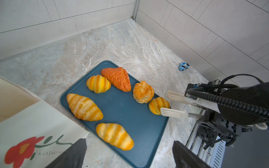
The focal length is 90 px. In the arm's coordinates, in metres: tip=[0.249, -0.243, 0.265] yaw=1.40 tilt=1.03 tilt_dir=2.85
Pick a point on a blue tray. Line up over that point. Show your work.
Blue tray: pixel (126, 116)
Spot straight below the gripper: (112, 149)
Error right in the picture ≈ 0.042 m
Error up in the picture ≈ 0.103 m
Picture right, in the arm's axes = (cos(yaw), sin(yaw)) = (cos(1.40), sin(1.40)) = (0.170, 0.985)
Picture up, in the arm's axes = (-sin(yaw), cos(yaw)) = (-0.985, 0.170)
Move = error right × picture right + error up × picture up = 0.042 × (0.170, 0.985) + 0.103 × (-0.985, 0.170) = (-0.094, 0.059) m
Goal = tip + move = (0.249, -0.243) + (-0.094, 0.059) = (0.155, -0.184) m
Length of the move = √((-0.094)² + 0.059²) = 0.111 m
Already lined up (within 0.02 m)? 0.111 ≥ 0.02, so no
